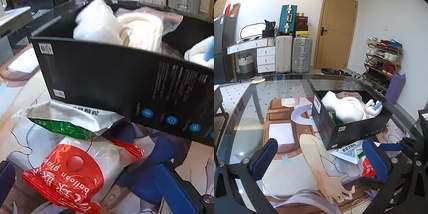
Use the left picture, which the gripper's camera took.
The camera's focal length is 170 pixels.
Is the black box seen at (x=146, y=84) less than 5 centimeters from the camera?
No.
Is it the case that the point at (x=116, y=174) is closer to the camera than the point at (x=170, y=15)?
Yes.
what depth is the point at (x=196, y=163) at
About 12.4 centimeters.
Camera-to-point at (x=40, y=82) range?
About 19.6 centimeters.
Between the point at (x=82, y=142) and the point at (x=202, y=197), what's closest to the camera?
The point at (x=202, y=197).
